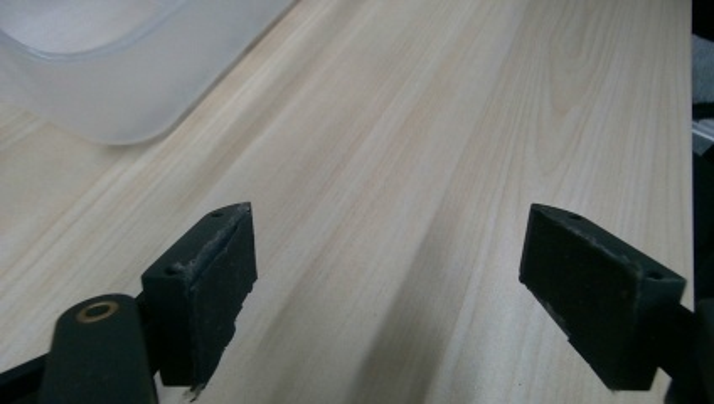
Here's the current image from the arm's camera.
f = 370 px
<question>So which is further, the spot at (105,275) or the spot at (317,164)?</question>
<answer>the spot at (317,164)</answer>
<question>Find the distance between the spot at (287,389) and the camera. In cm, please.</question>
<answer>11.4 cm</answer>
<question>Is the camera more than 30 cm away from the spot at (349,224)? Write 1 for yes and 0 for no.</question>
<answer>0</answer>
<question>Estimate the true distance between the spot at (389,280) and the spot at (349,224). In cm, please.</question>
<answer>2.7 cm</answer>
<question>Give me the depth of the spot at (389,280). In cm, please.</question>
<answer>13.5 cm</answer>
